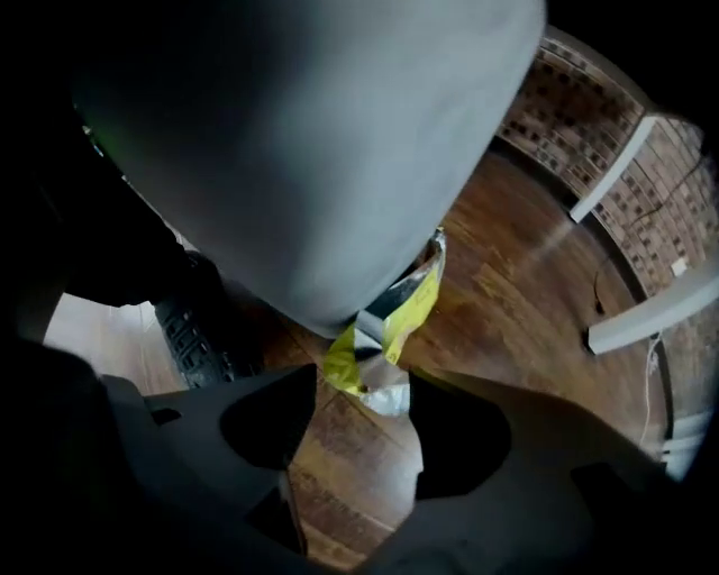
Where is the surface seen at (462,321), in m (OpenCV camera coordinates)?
(0.159, 0.058, 0.236)

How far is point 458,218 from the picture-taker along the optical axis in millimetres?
340

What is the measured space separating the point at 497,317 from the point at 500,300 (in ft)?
0.119

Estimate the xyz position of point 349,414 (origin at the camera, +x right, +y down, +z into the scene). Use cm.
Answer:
(-1.2, 16.2, 17.9)

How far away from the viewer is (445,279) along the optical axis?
0.884 feet

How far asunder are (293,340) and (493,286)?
0.349m

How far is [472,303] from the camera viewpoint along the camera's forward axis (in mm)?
248

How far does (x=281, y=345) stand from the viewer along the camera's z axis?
220 mm

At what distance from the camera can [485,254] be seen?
29.6 cm

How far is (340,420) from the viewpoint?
175mm

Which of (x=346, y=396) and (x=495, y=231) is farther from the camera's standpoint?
(x=495, y=231)

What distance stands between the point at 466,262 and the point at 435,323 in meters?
0.143

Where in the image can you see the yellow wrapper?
(388, 338)

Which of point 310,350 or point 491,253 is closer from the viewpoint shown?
point 310,350

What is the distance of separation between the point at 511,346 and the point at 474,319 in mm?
83

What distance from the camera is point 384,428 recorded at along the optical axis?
0.170 meters

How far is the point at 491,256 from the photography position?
0.294 meters
